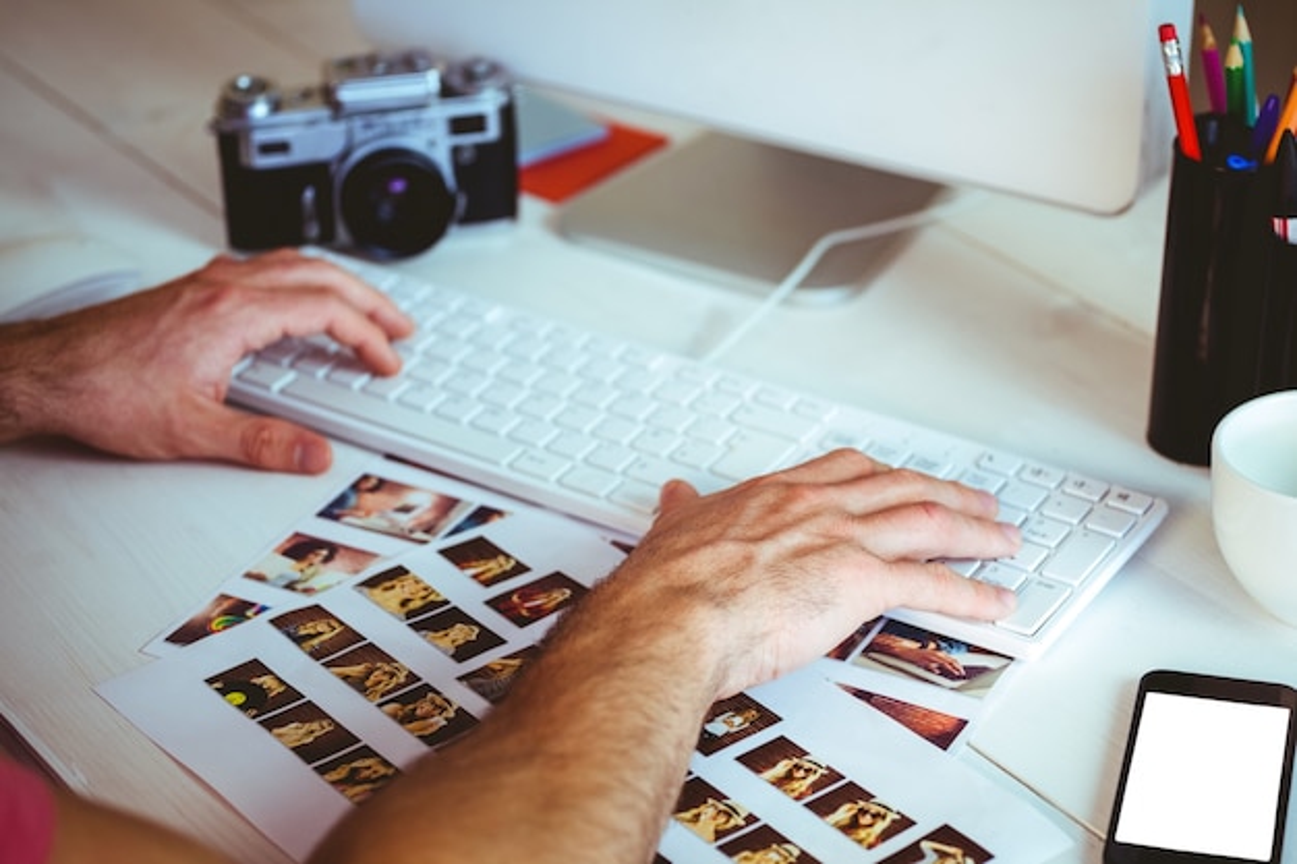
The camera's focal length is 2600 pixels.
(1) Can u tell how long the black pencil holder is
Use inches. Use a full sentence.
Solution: The actual length of the black pencil holder is close to 4.4 in.
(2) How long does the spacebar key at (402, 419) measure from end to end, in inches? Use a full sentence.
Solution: The length of the spacebar key at (402, 419) is about 3.9 in.
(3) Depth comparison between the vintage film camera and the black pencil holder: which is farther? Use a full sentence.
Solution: In terms of distance to the camera, between the vintage film camera and the black pencil holder the larger belongs to the vintage film camera.
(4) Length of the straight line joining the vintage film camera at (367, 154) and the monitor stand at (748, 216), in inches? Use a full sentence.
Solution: The actual distance between the vintage film camera at (367, 154) and the monitor stand at (748, 216) is close to 7.2 in.
